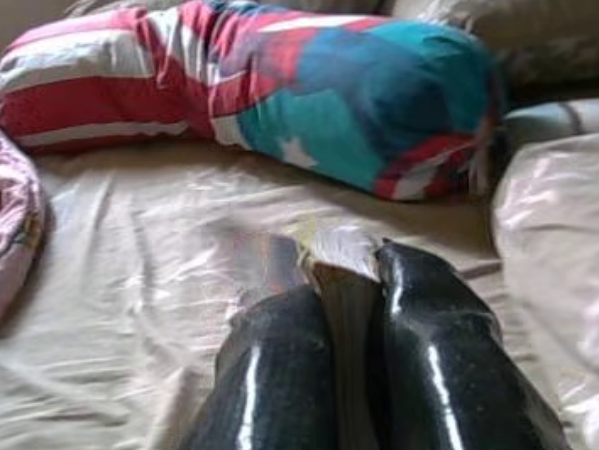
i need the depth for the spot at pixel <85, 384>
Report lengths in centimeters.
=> 67.5 cm.
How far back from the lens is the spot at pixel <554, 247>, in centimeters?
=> 59.7 cm.
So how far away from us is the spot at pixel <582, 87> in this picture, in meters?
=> 0.986 m.
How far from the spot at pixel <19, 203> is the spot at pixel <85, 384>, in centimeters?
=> 33.7 cm.
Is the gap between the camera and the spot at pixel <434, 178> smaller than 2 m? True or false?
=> True.
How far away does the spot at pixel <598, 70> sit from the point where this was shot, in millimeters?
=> 975 mm.
